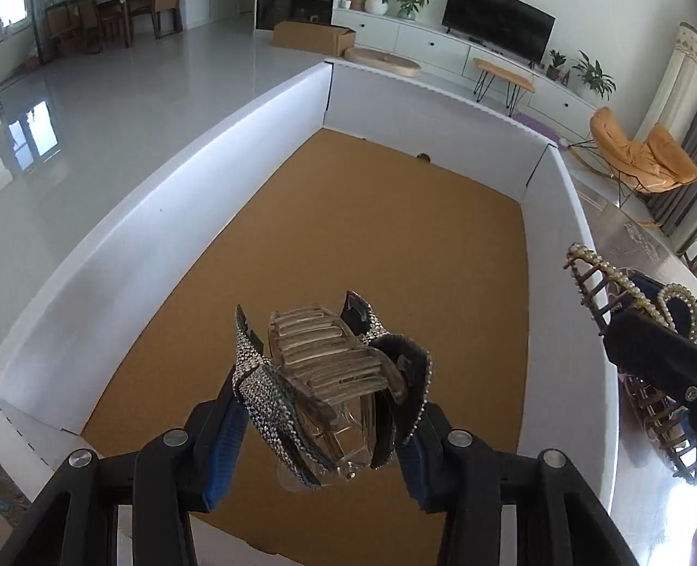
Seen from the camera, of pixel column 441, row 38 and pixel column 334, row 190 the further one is pixel column 441, row 38.
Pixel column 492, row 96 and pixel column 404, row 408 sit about one hundred fourteen inches from each other.
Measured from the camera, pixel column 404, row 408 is three inches away.
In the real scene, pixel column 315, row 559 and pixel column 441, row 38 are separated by one hundred seventeen inches, point to point.
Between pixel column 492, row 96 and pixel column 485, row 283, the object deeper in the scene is pixel column 492, row 96.
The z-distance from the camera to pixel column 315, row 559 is six inches.
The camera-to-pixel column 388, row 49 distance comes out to ninety-one inches.
